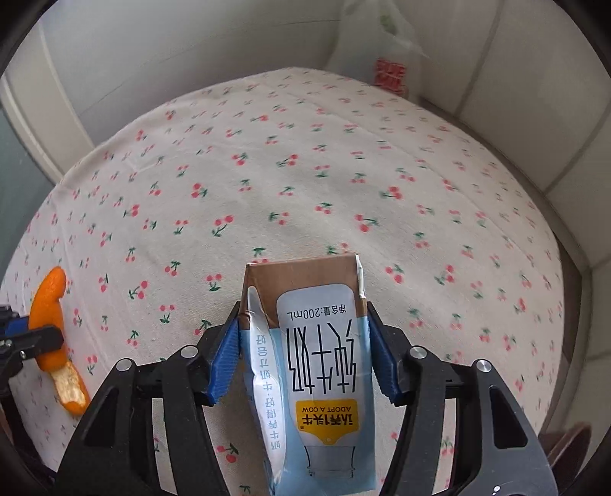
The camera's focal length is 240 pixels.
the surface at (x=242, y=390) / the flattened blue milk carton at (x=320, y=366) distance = 62 millimeters
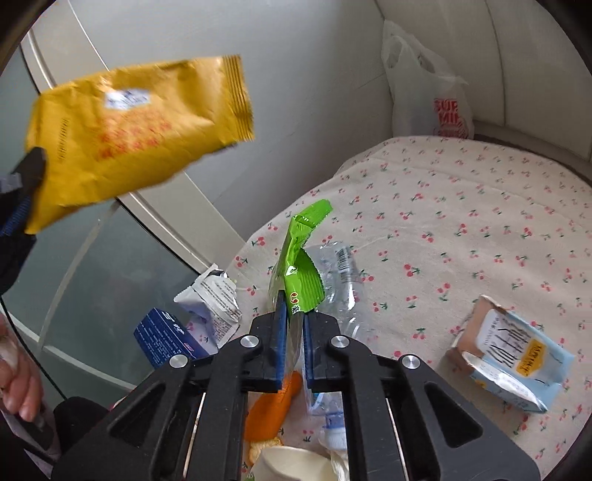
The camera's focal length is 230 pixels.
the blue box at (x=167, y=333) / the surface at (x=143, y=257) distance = 110 millimeters
